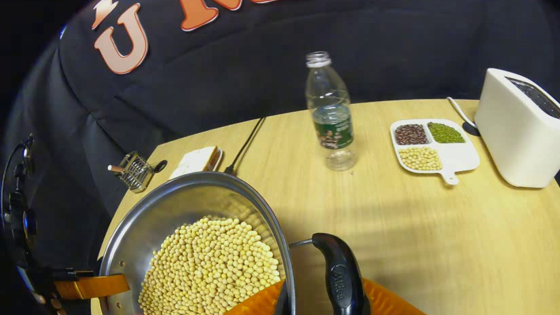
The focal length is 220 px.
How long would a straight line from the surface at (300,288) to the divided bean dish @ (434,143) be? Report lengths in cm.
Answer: 35.4 centimeters
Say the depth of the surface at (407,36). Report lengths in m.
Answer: 0.399 meters
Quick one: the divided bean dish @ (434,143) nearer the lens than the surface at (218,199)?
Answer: no
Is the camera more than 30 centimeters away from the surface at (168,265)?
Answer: no
